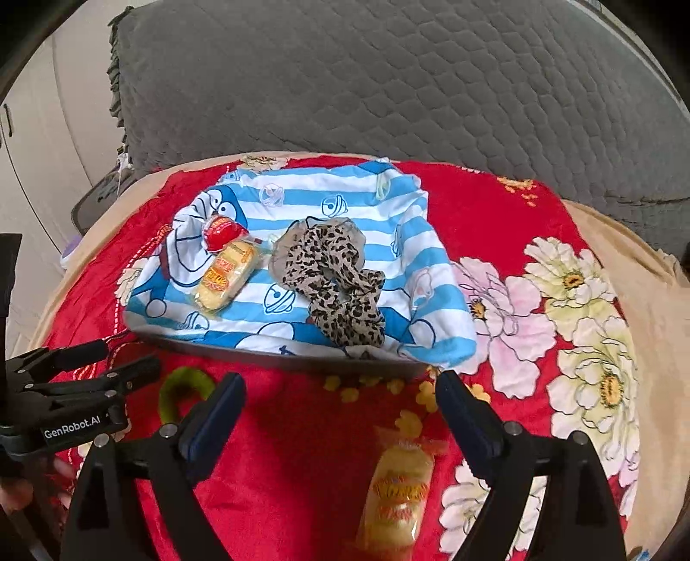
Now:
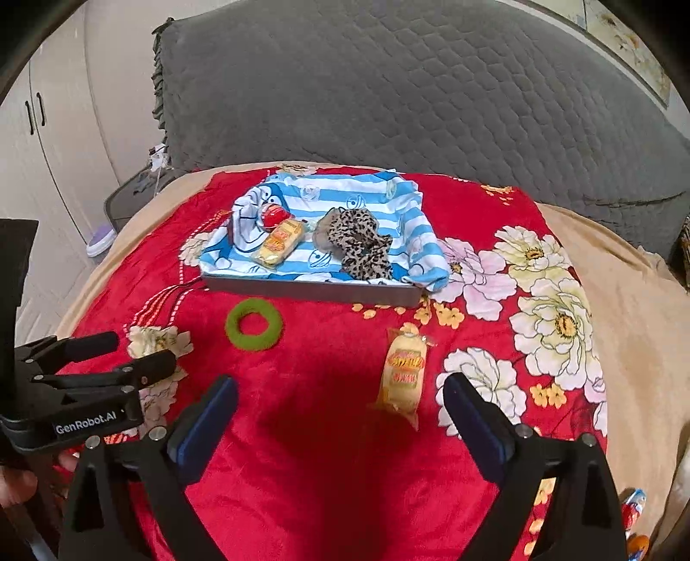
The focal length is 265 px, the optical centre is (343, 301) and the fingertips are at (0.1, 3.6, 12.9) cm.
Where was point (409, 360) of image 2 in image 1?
[404, 488]
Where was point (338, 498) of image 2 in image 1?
out of view
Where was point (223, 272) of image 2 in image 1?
[150, 327]
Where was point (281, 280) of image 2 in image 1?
[219, 347]
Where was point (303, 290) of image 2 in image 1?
[251, 362]
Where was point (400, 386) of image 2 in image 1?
[390, 525]
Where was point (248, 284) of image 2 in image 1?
[181, 346]
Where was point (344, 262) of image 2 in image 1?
[311, 310]
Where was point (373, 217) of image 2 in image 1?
[355, 234]
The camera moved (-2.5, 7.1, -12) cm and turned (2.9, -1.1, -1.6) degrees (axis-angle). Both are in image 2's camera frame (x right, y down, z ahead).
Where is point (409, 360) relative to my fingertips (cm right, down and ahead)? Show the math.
Same point in image 1: (404, 488)
Lens distortion: too large to triangulate
Depth: about 24.9 cm
Right of the camera: about 6.4 cm
Down from the camera: about 5.7 cm
Offset = (right, down, depth) - fingertips = (6.4, 5.7, 24.9) - (0.1, 3.6, 12.9) = (6.3, 2.1, 12.0) cm
Is that point where the fingertips would close? no
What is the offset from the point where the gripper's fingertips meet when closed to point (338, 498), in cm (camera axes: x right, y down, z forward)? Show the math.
Same point in image 1: out of view, so can't triangulate
Depth: about 18.7 cm
Right of the camera: about -0.4 cm
Down from the camera: about 17.4 cm
Offset = (right, down, depth) - fingertips = (-0.4, 17.4, 18.7) - (0.1, 3.6, 12.9) = (-0.5, 13.8, 5.8) cm
Is that point where the fingertips would close? no
